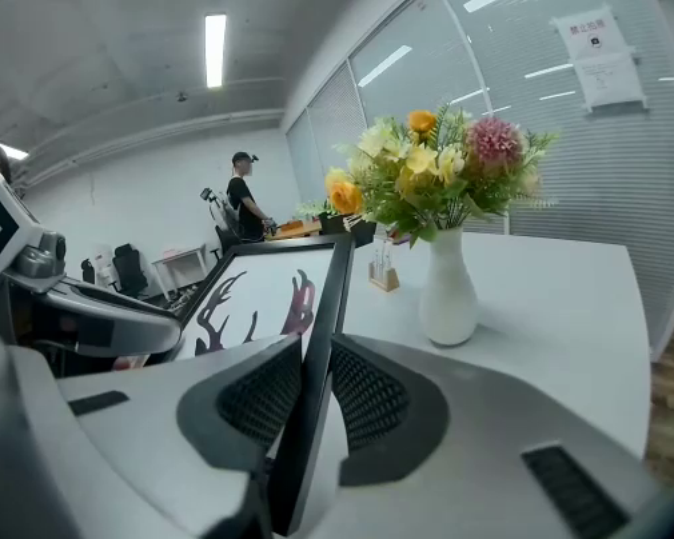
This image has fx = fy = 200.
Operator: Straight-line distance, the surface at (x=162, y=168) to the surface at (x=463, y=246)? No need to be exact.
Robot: 434 centimetres
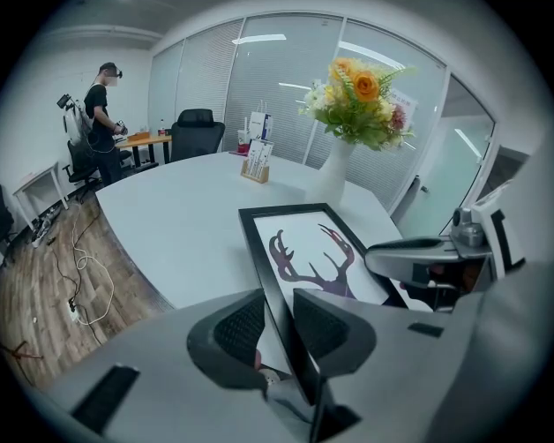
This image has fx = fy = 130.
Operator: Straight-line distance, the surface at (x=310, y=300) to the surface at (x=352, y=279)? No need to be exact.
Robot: 8 centimetres
